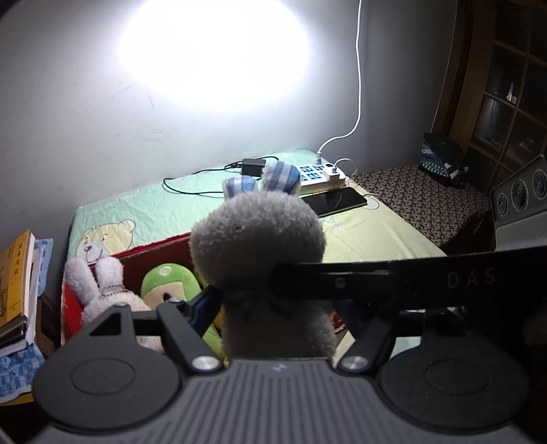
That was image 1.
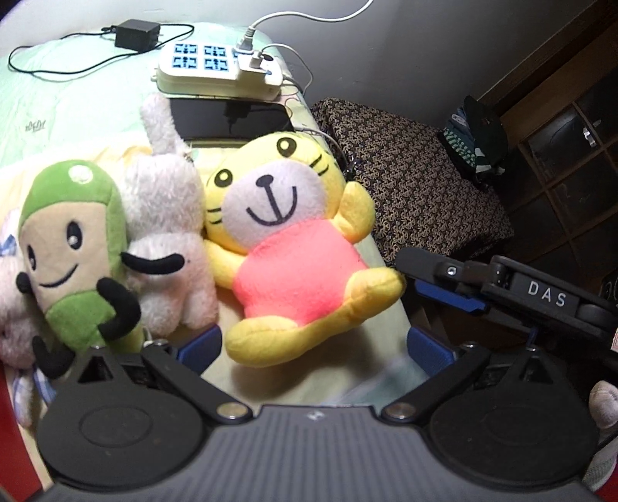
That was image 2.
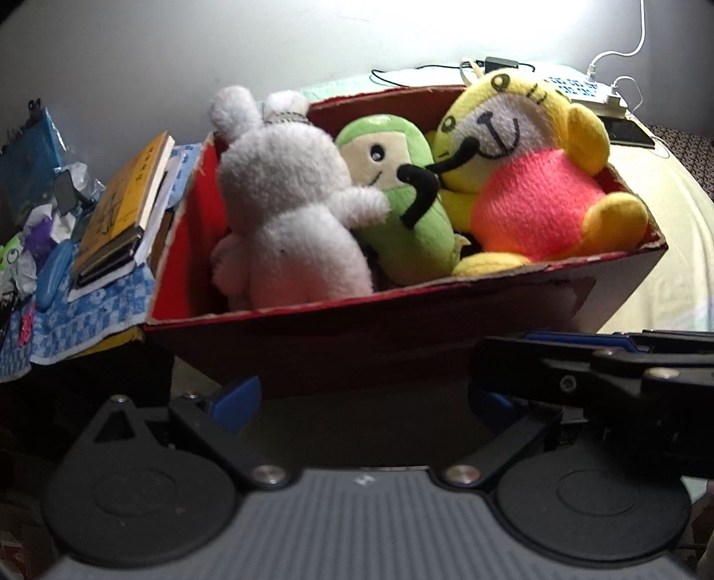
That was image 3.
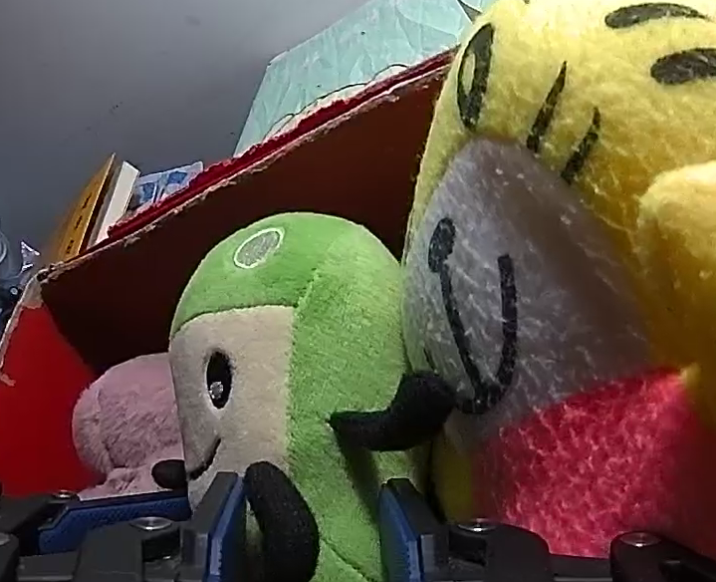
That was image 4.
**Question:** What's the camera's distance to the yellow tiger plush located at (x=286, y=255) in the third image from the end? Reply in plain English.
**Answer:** The range from the camera to the yellow tiger plush located at (x=286, y=255) in the third image from the end is 19.2 centimetres.

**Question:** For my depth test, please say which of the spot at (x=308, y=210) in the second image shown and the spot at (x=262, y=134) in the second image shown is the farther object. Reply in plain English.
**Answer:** Given the spot at (x=308, y=210) in the second image shown and the spot at (x=262, y=134) in the second image shown, the farther one from the lens is the spot at (x=262, y=134) in the second image shown.

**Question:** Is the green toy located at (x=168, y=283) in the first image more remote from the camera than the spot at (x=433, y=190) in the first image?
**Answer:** No

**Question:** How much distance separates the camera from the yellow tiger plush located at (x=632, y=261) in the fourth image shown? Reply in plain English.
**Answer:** The depth of the yellow tiger plush located at (x=632, y=261) in the fourth image shown is 10.1 centimetres.

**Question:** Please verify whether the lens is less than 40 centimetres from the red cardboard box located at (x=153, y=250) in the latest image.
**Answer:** Yes

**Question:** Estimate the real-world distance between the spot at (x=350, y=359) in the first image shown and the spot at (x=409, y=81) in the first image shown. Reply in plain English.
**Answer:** Taking depth into account, the spot at (x=350, y=359) in the first image shown and the spot at (x=409, y=81) in the first image shown are 124.1 centimetres apart.

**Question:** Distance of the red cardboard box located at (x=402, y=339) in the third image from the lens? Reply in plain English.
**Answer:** Measured from the camera, the red cardboard box located at (x=402, y=339) in the third image is 17.3 centimetres away.

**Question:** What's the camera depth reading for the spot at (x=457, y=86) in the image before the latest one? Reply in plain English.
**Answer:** The camera depth at the spot at (x=457, y=86) in the image before the latest one is 23.1 centimetres.

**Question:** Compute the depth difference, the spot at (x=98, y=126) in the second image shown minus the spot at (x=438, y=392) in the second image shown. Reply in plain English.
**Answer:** The front-to-back separation from the spot at (x=438, y=392) in the second image shown back to the spot at (x=98, y=126) in the second image shown is 14.9 centimetres.

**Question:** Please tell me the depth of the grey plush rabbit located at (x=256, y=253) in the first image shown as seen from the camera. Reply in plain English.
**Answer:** From where the picture was taken, the grey plush rabbit located at (x=256, y=253) in the first image shown is about 11.5 centimetres away.

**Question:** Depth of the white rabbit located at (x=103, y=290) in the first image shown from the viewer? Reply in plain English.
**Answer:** The distance from the camera to the white rabbit located at (x=103, y=290) in the first image shown is 19.0 centimetres.

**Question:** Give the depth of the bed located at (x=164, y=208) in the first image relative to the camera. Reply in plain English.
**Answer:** From the lens, the bed located at (x=164, y=208) in the first image is about 55.4 centimetres away.

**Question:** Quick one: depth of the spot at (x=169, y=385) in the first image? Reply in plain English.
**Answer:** From where the picture was taken, the spot at (x=169, y=385) in the first image is about 4.9 centimetres away.

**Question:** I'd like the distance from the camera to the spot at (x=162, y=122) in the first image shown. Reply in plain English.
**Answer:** The z-distance from the camera to the spot at (x=162, y=122) in the first image shown is 55.4 centimetres.

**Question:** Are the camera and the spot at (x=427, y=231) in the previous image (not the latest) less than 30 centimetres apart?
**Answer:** Yes

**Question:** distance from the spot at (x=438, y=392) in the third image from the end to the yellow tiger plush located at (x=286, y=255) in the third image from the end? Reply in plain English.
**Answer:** As the crow flies, the spot at (x=438, y=392) in the third image from the end to the yellow tiger plush located at (x=286, y=255) in the third image from the end is 14.2 centimetres.

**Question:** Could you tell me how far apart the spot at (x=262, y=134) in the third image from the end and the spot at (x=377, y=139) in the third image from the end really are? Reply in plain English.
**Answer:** Straight-line distance, the spot at (x=262, y=134) in the third image from the end to the spot at (x=377, y=139) in the third image from the end: 45.3 centimetres.

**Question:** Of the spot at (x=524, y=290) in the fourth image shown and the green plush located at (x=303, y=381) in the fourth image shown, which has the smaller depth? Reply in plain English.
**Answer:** From the camera's viewpoint, the closer of the spot at (x=524, y=290) in the fourth image shown and the green plush located at (x=303, y=381) in the fourth image shown is the spot at (x=524, y=290) in the fourth image shown.

